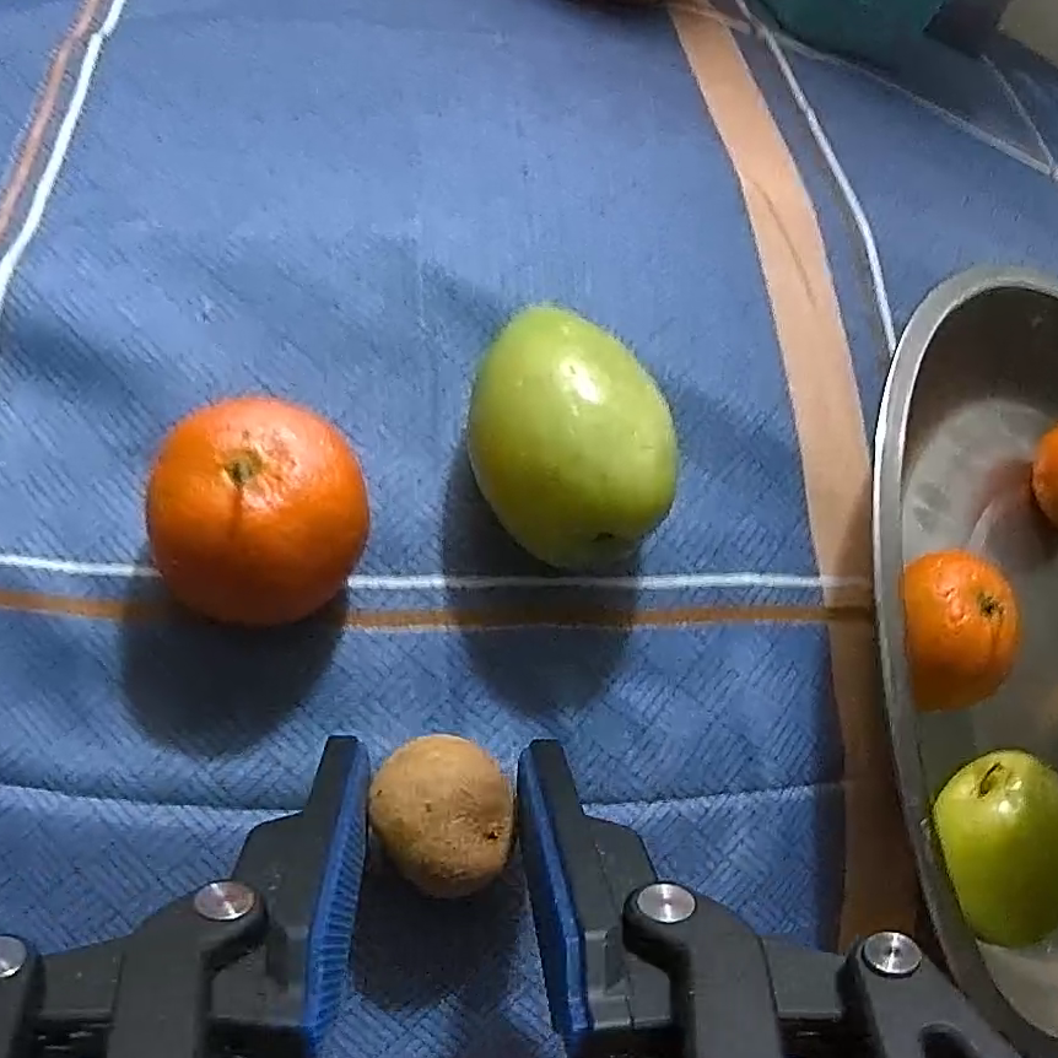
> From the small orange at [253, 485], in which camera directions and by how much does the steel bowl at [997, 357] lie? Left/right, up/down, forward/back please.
right: 0.202 m, up: 0.050 m, forward: 0.063 m
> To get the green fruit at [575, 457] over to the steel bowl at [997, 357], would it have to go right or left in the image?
right
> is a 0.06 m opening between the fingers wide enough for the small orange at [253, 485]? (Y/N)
Y
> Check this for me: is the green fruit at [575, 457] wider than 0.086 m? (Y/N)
N
